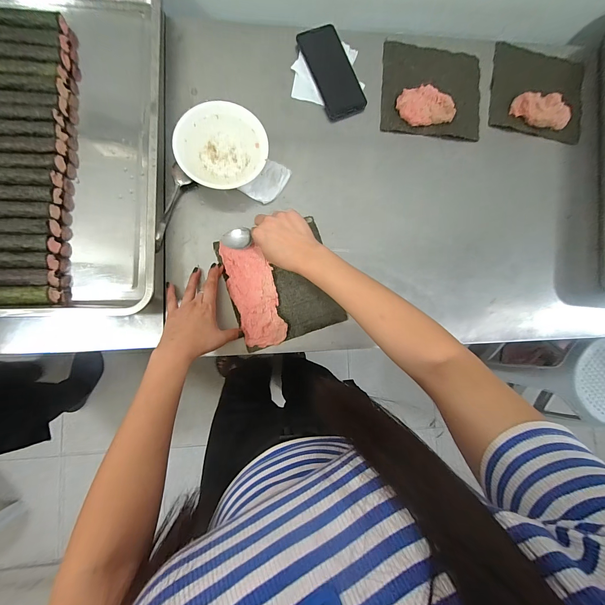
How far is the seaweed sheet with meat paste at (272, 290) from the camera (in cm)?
49.1
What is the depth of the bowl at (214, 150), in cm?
48.6
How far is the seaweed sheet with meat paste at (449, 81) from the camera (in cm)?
55.3
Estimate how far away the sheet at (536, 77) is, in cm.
57.5
